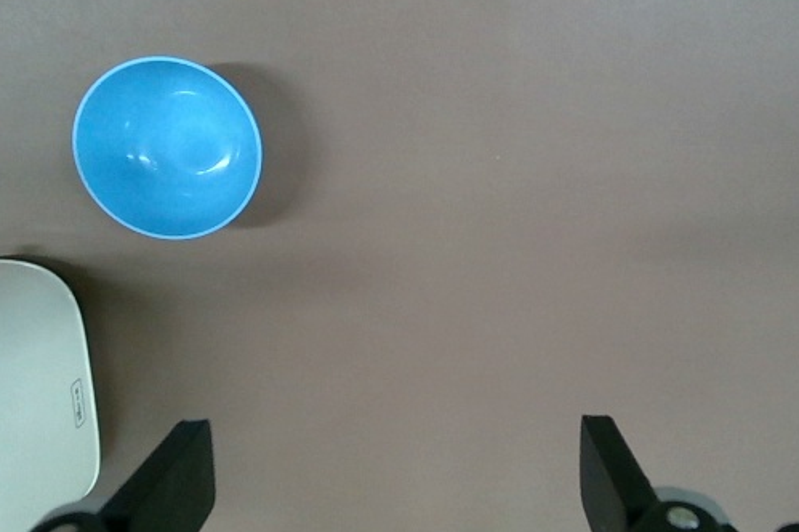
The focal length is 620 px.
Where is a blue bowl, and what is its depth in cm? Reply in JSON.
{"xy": [165, 138], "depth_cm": 48.9}
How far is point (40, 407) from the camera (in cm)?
45.8
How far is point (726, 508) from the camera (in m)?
0.611
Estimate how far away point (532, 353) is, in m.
0.559
